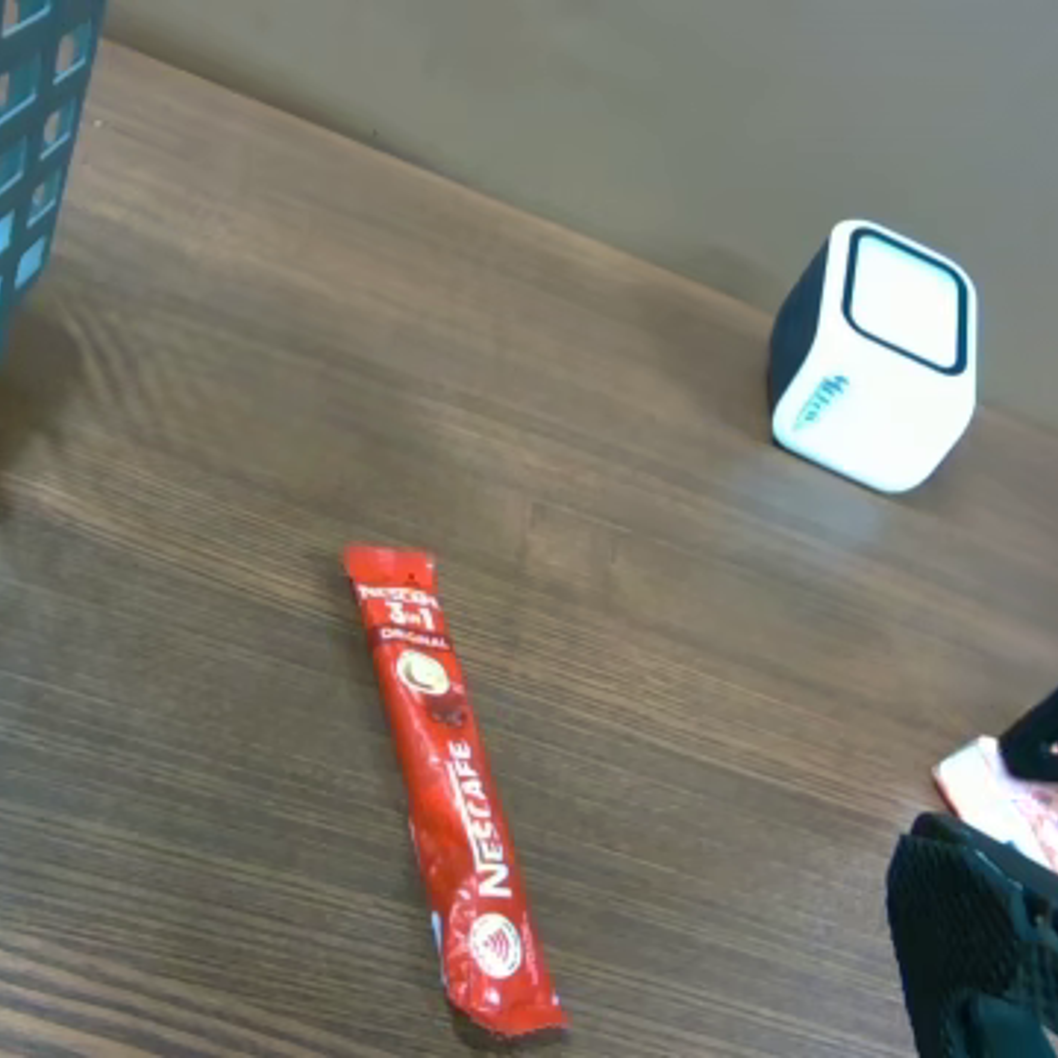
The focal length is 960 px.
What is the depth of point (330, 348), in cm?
42.1
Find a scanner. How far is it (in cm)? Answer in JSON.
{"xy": [877, 354], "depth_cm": 46.8}
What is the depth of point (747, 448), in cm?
48.7
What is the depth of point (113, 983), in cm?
21.4
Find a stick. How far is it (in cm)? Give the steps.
Position in the image: (448, 777)
Endpoints: (408, 802), (492, 777)
Apparent size = sqrt((492 - 408)**2 + (802 - 777)**2) = 88 px
True size ~ 2.5 cm
Distance = focal length * true size / apparent size = 960 * 2.5 / 88 = 27.3 cm
